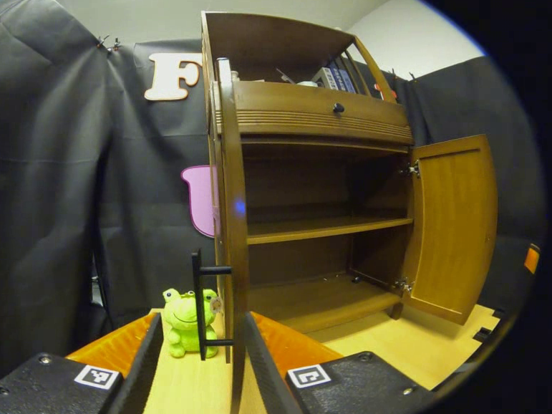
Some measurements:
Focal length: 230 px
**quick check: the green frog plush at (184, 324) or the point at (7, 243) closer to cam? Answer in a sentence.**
That's the point at (7, 243).

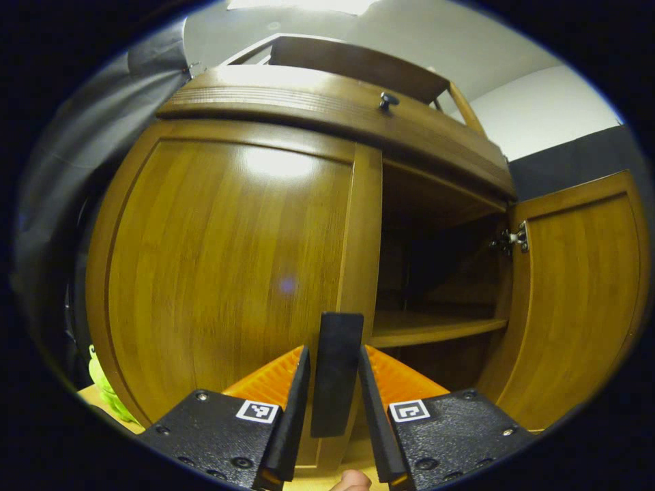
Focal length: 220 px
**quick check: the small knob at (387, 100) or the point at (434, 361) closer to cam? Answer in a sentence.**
That's the small knob at (387, 100).

